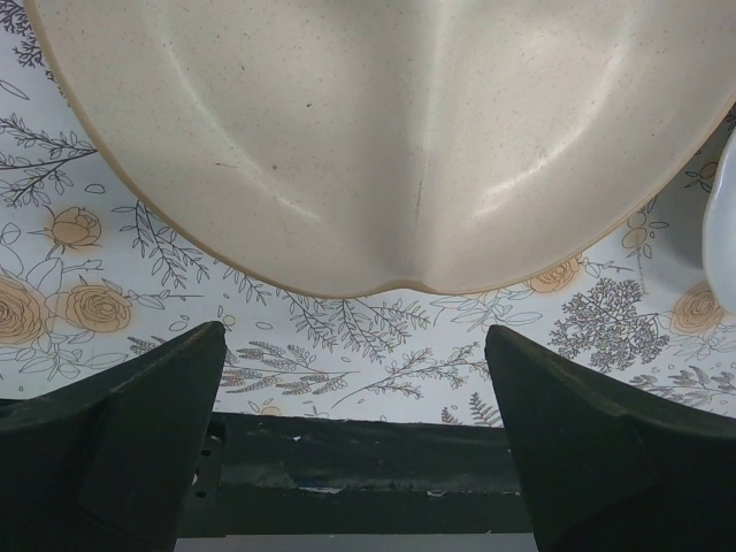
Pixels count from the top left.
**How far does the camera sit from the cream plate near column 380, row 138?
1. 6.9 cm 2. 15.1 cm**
2. 15.1 cm

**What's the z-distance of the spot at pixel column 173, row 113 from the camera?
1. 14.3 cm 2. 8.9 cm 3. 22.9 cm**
1. 14.3 cm

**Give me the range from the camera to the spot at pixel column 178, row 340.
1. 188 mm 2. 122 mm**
2. 122 mm

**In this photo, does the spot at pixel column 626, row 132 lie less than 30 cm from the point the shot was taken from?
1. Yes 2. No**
1. Yes

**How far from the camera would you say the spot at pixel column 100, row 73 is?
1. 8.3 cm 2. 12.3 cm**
2. 12.3 cm

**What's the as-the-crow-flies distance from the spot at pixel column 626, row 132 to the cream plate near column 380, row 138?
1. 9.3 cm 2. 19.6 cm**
1. 9.3 cm

